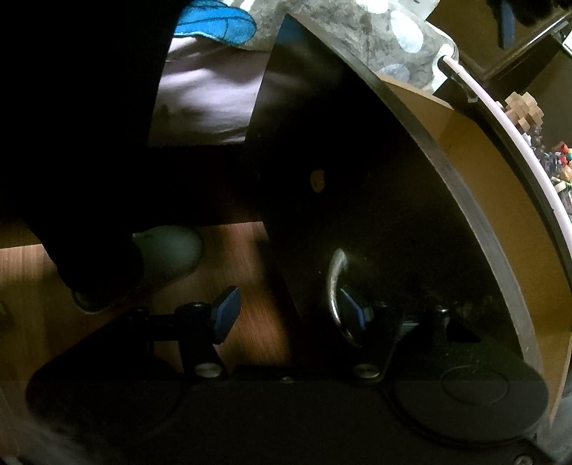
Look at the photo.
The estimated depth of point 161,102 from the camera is 240 mm.
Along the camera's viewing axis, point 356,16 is 250 mm out.
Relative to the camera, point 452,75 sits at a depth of 253 mm.
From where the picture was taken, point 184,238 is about 419 mm away.
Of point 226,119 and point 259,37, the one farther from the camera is point 226,119.
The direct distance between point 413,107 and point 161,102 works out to 287 mm.
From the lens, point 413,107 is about 264 mm away.
